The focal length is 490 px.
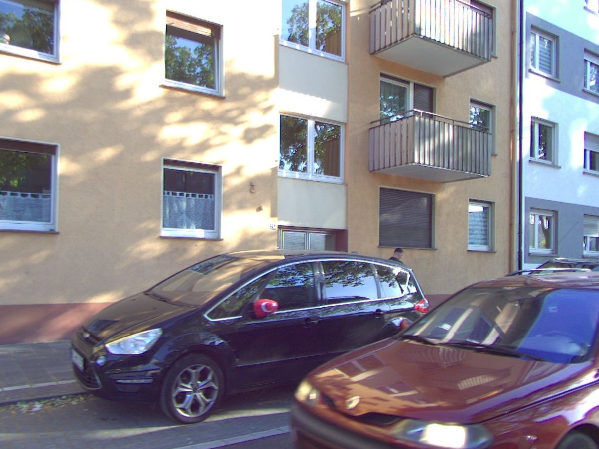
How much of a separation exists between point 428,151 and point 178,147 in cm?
576

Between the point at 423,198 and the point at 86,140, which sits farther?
the point at 423,198

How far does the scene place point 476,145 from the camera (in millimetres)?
12934

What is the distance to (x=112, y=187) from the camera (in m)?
8.52

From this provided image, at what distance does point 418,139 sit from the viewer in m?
11.6

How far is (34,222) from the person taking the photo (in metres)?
7.80

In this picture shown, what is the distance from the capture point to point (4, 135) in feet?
24.5

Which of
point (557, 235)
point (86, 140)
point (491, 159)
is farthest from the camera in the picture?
point (557, 235)

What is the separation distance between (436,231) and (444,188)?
1181mm

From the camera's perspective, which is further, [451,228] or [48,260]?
[451,228]

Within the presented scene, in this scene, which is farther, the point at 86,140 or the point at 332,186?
the point at 332,186

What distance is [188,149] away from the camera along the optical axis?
947 centimetres

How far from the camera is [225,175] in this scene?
32.8 ft

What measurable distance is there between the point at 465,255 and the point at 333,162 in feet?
16.7

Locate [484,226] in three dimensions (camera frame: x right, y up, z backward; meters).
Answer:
(5.49, -0.08, -15.69)

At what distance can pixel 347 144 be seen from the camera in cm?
1213

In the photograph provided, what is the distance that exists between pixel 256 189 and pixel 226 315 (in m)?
5.84

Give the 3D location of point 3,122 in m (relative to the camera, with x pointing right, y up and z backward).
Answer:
(-4.77, 1.60, -7.45)

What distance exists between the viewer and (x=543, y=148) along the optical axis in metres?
18.2

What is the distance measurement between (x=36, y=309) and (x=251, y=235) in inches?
176

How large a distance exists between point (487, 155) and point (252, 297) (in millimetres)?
12485

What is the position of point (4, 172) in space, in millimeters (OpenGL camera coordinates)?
(-7151, 1239, -11143)

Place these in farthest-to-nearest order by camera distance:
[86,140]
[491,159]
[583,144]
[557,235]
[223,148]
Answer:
[583,144], [557,235], [491,159], [223,148], [86,140]
